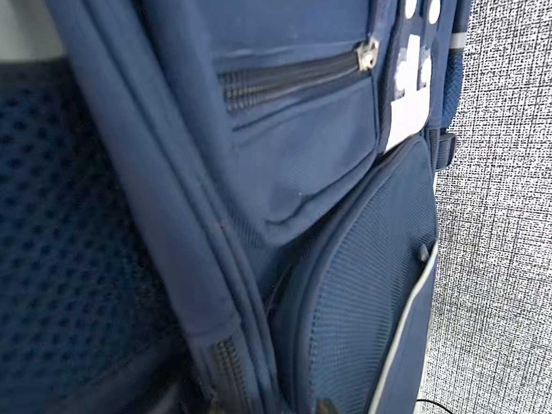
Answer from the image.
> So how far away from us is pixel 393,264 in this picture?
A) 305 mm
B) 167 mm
B
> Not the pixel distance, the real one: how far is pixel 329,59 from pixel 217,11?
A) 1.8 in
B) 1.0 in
A
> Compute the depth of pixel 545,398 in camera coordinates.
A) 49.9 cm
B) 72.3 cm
A
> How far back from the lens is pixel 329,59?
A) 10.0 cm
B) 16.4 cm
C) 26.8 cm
A
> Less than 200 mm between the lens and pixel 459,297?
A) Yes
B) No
B
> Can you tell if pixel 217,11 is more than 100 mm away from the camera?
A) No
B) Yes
A
